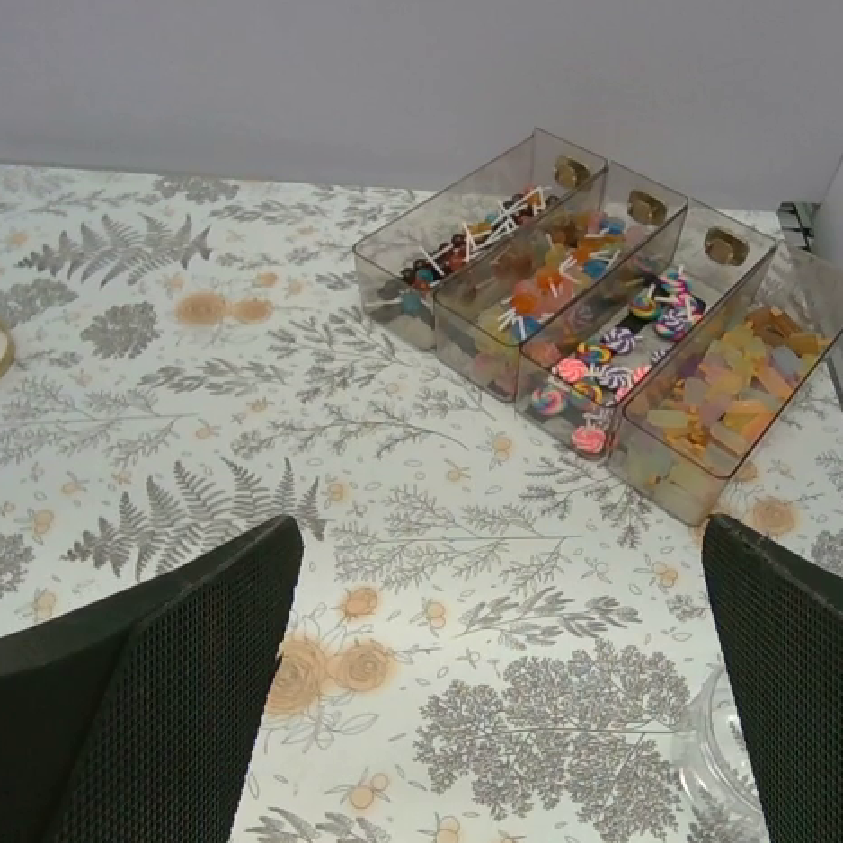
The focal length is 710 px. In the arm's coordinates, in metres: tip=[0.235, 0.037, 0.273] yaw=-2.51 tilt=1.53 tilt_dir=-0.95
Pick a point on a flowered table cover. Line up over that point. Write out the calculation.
Flowered table cover: at (502, 638)
Going straight down, the gripper lands at: (479, 792)
Gap right in the picture: about 0.012 m
Gap up in the picture: about 0.082 m
Picture right, in the arm's axes = (cos(yaw), sin(yaw)) = (cos(-2.51), sin(-2.51)) = (-0.807, -0.590)
Picture up, in the arm's axes = (-sin(yaw), cos(yaw)) = (0.590, -0.807)
Move = gap right * picture right + gap up * picture up = 0.012 * (-0.807, -0.590) + 0.082 * (0.590, -0.807) = (0.039, -0.073) m
Target = tip + move = (0.235, 0.037) + (0.039, -0.073) = (0.274, -0.036) m
Distance to move = sqrt(0.039^2 + (-0.073)^2) = 0.083 m
Lined up to begin with (within 0.02 m)? 0.083 >= 0.02, so no
